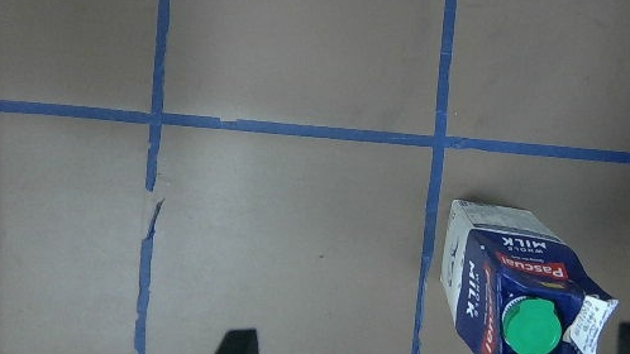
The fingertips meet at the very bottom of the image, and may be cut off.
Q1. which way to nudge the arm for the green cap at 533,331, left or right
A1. right

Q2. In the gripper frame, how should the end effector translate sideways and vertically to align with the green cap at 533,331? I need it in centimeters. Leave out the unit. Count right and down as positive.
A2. 6.6, 7.1

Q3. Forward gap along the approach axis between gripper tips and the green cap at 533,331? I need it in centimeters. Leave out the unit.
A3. 16.0

